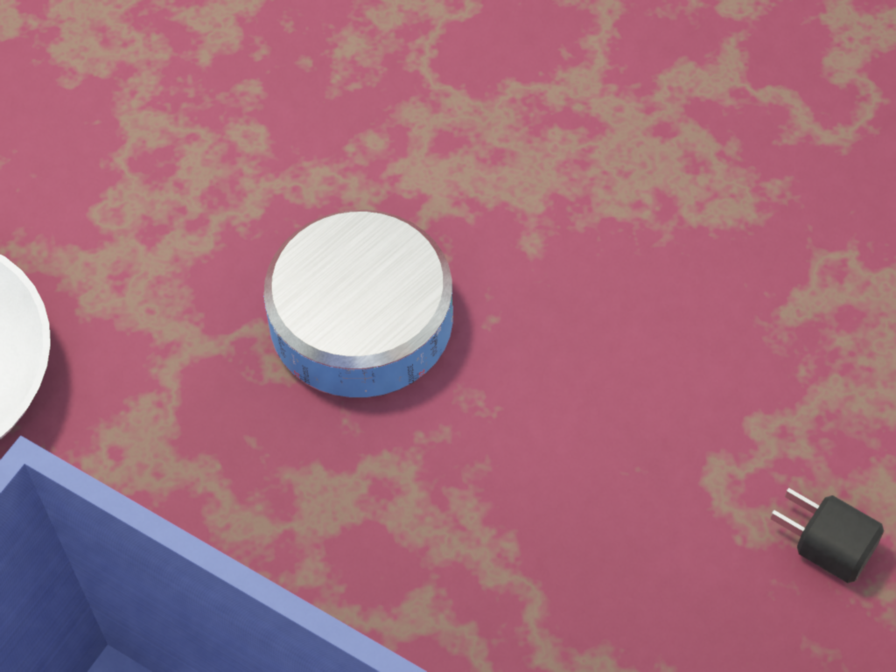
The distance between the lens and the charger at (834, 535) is 0.775m.
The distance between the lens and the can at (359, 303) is 0.823m.
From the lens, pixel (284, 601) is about 0.605m away.
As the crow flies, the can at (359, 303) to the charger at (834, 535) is 0.230m.
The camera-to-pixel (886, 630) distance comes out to 0.777m.
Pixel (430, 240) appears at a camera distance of 0.842m.
